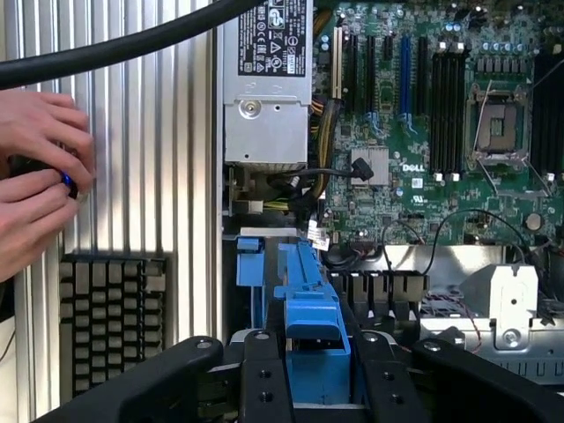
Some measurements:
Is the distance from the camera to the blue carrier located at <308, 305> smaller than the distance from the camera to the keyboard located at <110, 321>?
Yes.
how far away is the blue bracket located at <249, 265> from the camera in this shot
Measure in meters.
The range from the camera to the blue bracket located at <249, 265> is 0.279 m.
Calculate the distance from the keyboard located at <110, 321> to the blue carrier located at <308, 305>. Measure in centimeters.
Measured point to point, the keyboard located at <110, 321> and the blue carrier located at <308, 305> are 36.5 cm apart.
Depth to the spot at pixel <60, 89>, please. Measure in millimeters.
From the viewpoint of this photo, the spot at pixel <60, 89> is 418 mm away.
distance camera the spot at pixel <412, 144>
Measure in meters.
The camera is separated from the spot at pixel <412, 144> by 0.415 m.
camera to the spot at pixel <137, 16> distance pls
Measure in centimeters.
The estimated depth of the spot at pixel <137, 16> from the camera is 41.4 cm.
